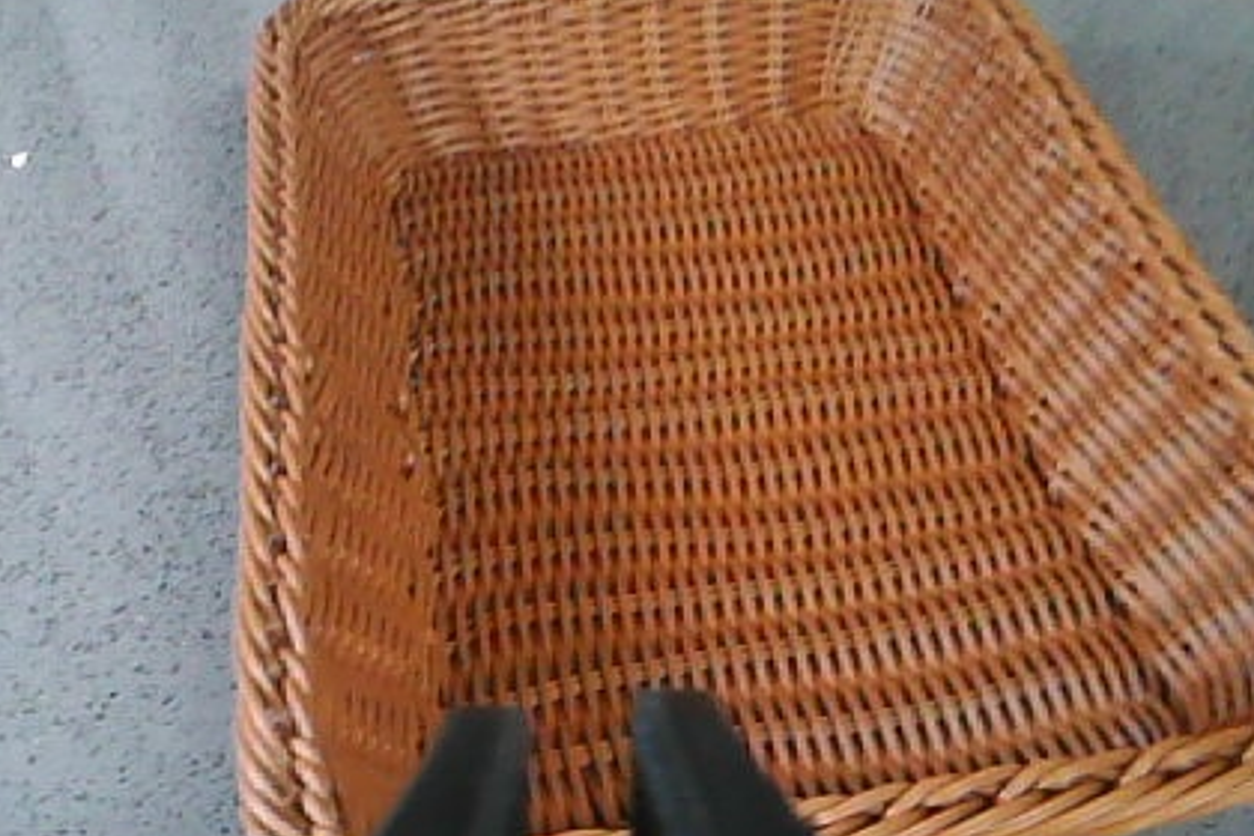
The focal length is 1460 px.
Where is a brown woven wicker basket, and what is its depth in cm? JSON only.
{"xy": [735, 335], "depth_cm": 44.0}
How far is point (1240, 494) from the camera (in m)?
0.342
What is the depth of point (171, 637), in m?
0.378
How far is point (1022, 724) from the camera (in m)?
0.342
